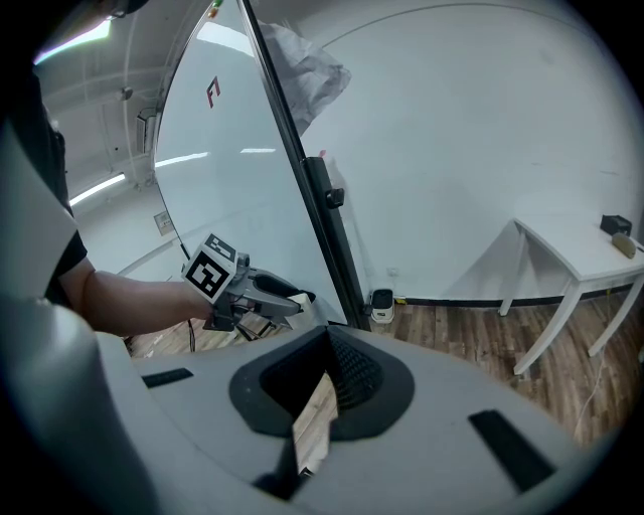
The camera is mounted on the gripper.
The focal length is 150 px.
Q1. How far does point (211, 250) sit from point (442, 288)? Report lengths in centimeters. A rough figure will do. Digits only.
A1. 139

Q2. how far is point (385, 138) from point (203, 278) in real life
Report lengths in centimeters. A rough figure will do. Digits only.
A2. 106

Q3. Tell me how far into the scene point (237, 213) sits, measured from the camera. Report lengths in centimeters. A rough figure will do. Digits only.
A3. 31

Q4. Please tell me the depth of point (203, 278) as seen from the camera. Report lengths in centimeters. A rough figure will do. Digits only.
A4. 18

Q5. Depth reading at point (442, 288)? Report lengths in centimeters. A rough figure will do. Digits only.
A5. 101

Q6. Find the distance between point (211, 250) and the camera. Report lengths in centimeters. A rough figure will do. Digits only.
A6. 18

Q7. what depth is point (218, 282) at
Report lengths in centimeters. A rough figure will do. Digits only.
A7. 19

